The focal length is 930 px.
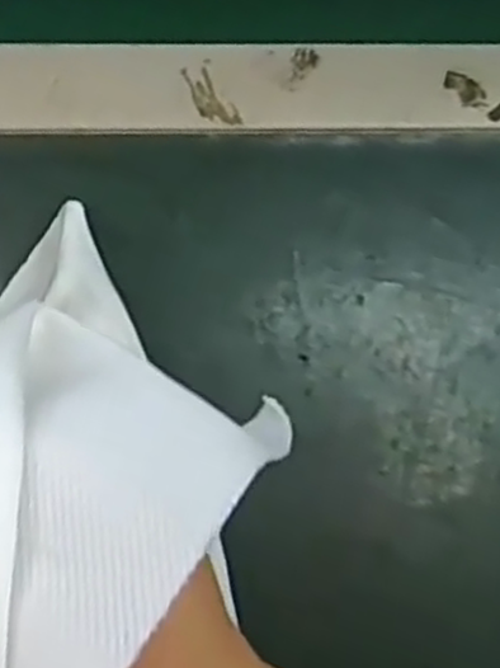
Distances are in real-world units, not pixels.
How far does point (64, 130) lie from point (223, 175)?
70 millimetres

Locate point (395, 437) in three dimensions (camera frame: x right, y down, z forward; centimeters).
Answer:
(5.5, 3.8, 38.4)

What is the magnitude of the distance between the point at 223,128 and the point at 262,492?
145mm

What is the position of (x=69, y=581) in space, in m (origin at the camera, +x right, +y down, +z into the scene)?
(-0.048, 0.064, 0.255)

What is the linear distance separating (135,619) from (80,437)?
0.166 feet

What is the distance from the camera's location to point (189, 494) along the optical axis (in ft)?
0.876

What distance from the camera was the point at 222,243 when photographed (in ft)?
1.267

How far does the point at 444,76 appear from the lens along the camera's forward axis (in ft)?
1.321

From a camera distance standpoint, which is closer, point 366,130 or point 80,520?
point 80,520

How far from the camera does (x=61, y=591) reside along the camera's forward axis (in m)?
0.254

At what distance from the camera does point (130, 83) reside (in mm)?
379

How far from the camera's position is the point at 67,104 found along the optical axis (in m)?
0.373

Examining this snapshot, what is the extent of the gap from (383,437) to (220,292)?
3.30 inches

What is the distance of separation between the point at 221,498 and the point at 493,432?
0.516 feet

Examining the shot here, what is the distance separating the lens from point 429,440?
1.254ft

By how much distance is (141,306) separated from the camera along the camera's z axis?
1.232ft

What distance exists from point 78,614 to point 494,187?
0.248m

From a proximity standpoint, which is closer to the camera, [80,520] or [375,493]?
[80,520]

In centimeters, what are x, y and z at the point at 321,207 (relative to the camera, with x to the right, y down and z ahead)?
(2.9, -5.3, 38.8)

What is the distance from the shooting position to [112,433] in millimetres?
276
